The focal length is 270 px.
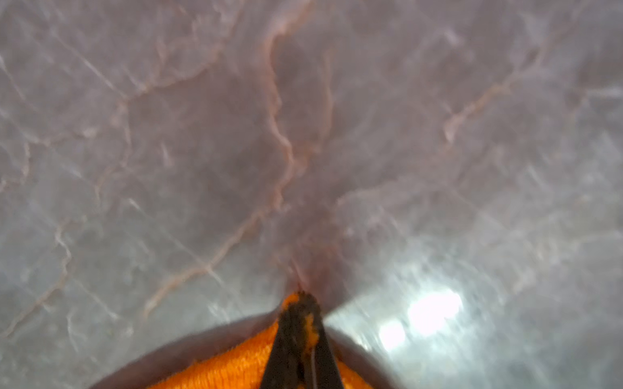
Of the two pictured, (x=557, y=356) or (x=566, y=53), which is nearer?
(x=566, y=53)

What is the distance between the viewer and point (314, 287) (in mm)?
100

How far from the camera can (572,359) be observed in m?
0.104

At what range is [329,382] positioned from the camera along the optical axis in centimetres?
6.9

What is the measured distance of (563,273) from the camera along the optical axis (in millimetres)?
97

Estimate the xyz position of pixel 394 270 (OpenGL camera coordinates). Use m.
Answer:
(0.029, -0.025, -0.098)

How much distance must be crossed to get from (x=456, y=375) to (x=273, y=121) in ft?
0.361

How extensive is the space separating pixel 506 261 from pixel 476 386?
0.047m

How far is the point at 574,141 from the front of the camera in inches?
3.48

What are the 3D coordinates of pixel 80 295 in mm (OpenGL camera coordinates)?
(-90, -36, -102)

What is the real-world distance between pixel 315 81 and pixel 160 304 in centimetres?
9.5

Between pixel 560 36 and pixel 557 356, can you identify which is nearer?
pixel 560 36

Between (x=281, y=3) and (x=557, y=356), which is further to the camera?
(x=557, y=356)

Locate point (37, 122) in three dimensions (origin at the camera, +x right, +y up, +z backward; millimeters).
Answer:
(-96, 23, -89)

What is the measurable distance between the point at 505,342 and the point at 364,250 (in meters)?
0.061

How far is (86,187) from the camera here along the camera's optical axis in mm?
93

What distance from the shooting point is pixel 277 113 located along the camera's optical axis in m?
0.088

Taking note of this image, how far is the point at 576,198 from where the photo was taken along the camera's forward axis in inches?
3.62

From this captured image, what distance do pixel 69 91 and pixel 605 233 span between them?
0.605 feet

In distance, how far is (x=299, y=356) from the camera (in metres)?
0.082

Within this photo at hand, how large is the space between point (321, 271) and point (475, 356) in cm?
6.4
